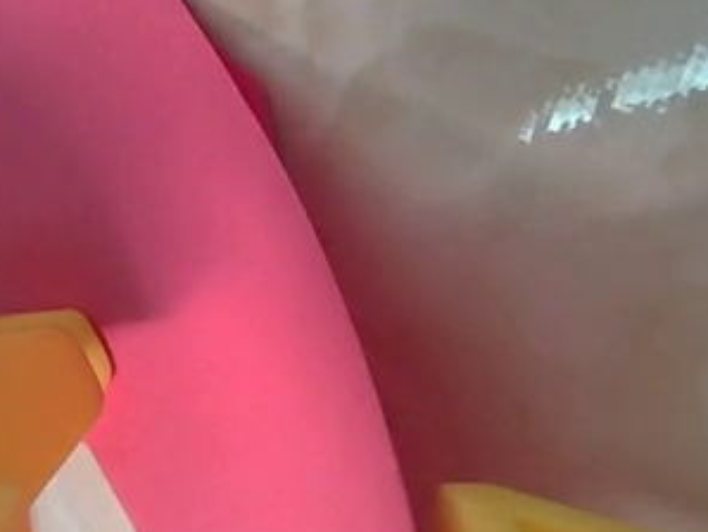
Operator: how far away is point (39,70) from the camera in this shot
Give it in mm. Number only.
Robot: 157
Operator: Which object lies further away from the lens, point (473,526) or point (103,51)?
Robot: point (103,51)
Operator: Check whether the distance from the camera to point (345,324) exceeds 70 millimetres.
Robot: yep
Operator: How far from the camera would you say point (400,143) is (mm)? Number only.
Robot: 115
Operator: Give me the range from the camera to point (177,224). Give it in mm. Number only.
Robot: 145
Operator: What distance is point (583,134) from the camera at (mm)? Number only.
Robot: 100
